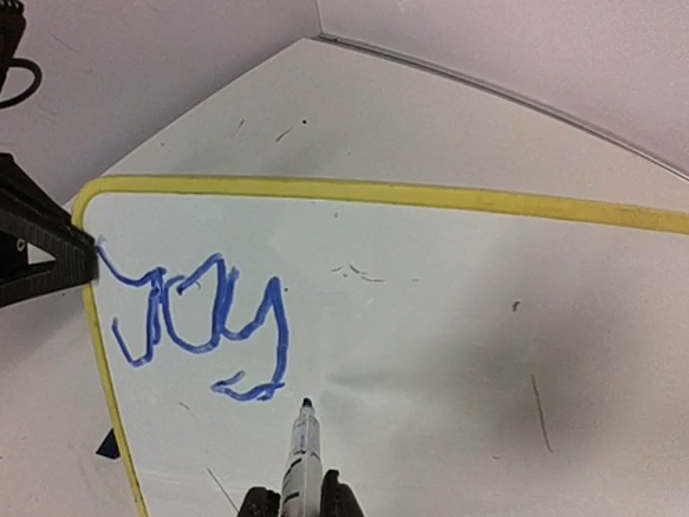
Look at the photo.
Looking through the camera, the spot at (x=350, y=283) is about 5.8 in away.
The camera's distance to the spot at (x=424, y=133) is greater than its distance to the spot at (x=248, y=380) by 11.8 in.
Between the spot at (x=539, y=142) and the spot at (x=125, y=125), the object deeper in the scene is the spot at (x=125, y=125).
